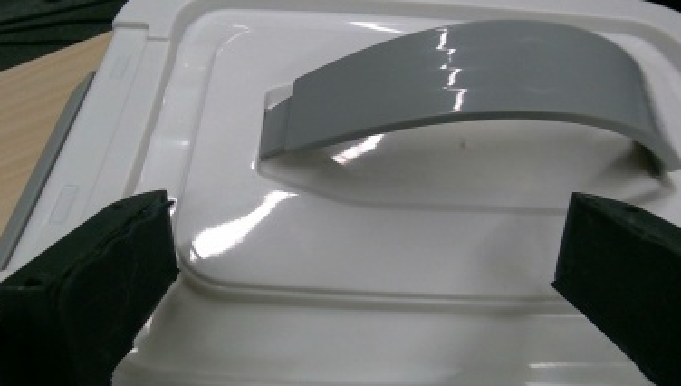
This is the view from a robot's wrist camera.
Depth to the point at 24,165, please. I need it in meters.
0.255 meters.
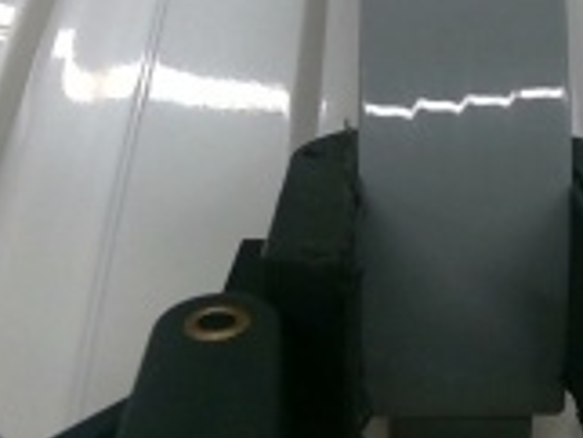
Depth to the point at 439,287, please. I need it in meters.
0.094 meters.
